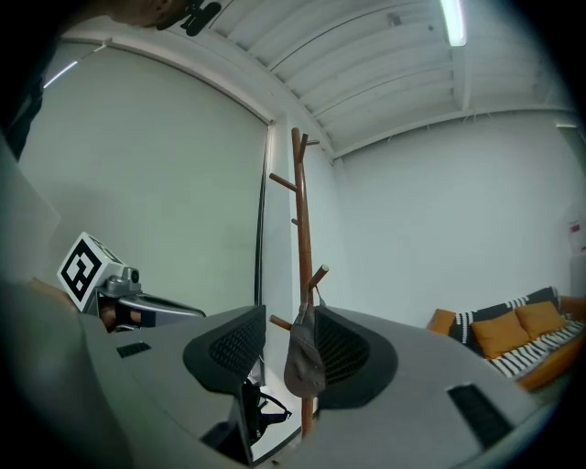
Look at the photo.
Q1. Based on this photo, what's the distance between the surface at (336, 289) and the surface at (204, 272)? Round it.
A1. My estimate is 38 inches.

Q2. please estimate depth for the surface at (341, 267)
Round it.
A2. The surface at (341, 267) sits about 50 inches away.

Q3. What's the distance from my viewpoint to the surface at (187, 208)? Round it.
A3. Depth: 22 inches.

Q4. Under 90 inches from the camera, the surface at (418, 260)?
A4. Yes

